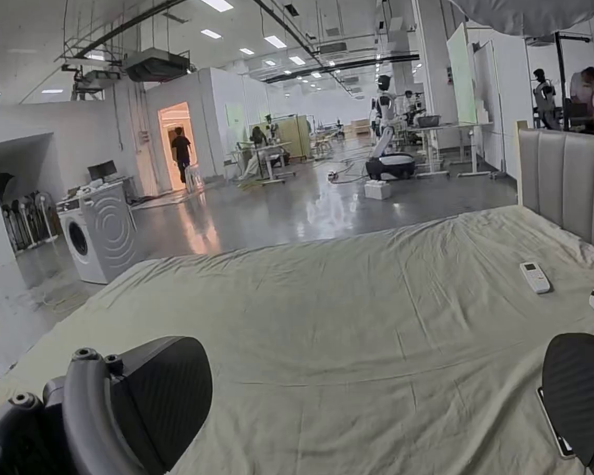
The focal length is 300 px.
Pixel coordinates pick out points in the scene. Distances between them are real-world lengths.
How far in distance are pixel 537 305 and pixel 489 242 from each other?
37.7 centimetres

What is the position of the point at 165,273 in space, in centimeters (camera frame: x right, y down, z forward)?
(-59.6, 17.3, 127.7)

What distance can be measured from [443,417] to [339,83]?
24.423 ft

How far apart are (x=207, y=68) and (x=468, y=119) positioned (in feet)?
20.432

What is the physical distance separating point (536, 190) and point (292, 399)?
110.4cm

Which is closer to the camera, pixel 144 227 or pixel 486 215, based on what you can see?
pixel 486 215

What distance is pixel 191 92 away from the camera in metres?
6.758

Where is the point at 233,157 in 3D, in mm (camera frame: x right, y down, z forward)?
(-1616, -1902, 7137)

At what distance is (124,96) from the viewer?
6484 millimetres

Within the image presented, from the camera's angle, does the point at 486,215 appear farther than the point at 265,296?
Yes

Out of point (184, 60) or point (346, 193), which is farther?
point (184, 60)

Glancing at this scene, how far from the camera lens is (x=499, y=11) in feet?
2.542

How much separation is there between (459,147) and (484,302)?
5.588 metres

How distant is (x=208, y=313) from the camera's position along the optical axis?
0.901 meters

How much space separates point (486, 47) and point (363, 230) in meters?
2.872

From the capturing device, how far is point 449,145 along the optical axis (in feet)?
16.710

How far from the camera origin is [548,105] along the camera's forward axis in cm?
328.6

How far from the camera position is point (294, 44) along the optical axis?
21.910 ft

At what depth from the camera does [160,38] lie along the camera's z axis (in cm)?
606.0

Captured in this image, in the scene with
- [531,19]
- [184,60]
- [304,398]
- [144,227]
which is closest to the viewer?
[304,398]

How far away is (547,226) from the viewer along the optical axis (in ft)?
2.569

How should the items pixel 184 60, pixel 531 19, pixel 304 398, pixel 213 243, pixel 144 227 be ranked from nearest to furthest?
pixel 304 398 < pixel 531 19 < pixel 213 243 < pixel 144 227 < pixel 184 60

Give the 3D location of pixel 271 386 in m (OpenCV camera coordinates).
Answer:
(-0.067, 0.306, 0.577)
